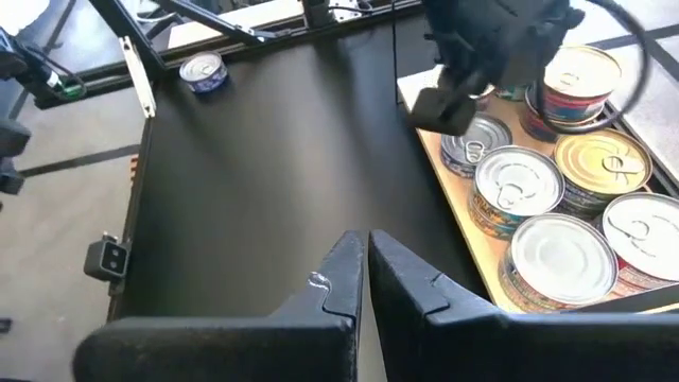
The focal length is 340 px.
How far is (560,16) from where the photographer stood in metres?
0.233

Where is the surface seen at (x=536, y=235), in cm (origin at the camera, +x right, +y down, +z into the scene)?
(18.6, 4.3, 32.1)

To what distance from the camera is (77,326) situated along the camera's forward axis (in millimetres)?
1367

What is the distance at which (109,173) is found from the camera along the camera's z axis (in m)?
1.798

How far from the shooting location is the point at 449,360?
0.162 feet

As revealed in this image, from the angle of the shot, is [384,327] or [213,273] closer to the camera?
[384,327]

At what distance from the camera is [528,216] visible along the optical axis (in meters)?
0.333

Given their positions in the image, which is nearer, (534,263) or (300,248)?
(534,263)

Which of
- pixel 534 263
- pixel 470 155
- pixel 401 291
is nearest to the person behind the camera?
pixel 401 291

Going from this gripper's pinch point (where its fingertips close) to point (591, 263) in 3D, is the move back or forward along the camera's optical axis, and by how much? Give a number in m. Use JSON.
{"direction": "forward", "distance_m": 0.190}

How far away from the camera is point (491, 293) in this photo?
0.353m

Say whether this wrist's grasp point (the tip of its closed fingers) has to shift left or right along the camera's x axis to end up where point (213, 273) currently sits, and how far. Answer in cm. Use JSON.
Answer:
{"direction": "left", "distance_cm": 18.2}

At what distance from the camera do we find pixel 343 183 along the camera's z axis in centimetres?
51.6

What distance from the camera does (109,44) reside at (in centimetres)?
240.2

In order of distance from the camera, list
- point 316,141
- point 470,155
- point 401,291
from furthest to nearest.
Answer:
point 316,141 → point 470,155 → point 401,291

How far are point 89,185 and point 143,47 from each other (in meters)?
1.460

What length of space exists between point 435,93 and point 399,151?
165mm

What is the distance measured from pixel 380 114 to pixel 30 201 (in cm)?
210.0

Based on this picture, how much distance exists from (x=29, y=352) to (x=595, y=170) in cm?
190.2

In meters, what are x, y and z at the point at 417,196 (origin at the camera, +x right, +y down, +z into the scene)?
(0.111, 0.011, 0.482)

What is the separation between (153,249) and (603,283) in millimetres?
548

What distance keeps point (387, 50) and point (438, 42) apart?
34.7cm

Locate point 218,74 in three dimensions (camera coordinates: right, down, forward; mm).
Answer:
(-234, -224, 674)

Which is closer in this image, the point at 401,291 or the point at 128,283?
the point at 401,291

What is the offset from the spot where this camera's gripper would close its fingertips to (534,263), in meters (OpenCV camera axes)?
(0.165, 0.048, 0.198)

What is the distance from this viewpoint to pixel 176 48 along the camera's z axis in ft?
2.475

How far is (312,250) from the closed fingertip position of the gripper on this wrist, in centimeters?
36.7
